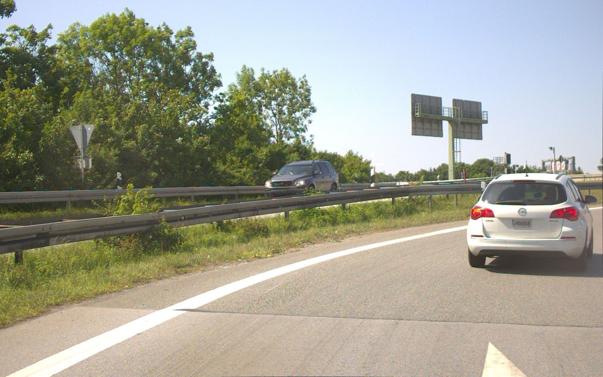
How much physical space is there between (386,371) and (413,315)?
10.2 feet

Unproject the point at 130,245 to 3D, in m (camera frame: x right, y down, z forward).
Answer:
(-2.68, 0.96, 17.11)

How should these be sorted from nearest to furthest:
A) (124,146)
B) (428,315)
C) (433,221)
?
1. (428,315)
2. (433,221)
3. (124,146)

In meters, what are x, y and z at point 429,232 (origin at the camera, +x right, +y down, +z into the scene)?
(3.02, 1.09, 24.95)

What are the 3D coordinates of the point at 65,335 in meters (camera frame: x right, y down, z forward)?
(-2.05, 1.31, 9.43)

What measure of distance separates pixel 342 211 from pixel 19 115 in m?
11.8

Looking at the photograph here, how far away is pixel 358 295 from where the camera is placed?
1296cm

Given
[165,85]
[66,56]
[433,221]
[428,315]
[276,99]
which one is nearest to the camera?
[428,315]

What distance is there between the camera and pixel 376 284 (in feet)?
46.2

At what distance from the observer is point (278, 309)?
38.3 feet

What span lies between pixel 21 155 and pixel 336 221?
11.7 meters

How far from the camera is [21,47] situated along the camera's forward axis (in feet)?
155

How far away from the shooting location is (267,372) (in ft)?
26.5

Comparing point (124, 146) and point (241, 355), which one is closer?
point (241, 355)

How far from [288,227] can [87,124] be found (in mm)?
15654

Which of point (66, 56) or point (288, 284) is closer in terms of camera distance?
point (288, 284)

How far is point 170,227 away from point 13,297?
6.51 m

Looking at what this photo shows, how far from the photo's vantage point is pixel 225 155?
160ft

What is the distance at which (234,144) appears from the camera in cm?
5064

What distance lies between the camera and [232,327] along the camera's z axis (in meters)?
10.1

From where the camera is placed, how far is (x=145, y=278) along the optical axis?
13.9 metres

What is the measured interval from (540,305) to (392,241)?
9685mm

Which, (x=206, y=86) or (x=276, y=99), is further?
(x=276, y=99)
